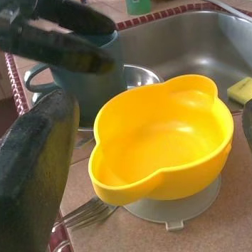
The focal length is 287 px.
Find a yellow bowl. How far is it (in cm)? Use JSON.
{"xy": [163, 143], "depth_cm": 26.3}
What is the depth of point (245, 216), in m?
0.218
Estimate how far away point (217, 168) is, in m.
0.200
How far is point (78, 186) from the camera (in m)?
0.265
